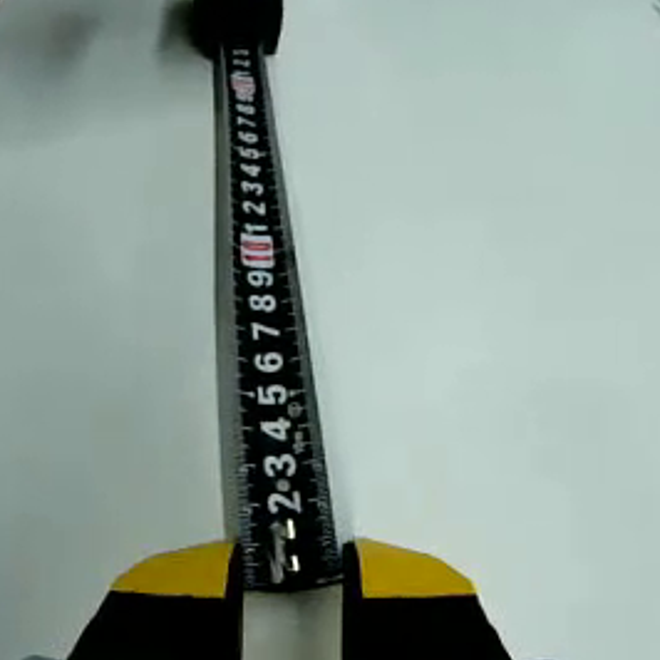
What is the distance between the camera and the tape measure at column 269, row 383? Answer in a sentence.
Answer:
Along the camera's viewing axis, the tape measure at column 269, row 383 is 5.7 inches out.
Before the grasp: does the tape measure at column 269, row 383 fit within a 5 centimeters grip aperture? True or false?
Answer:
true
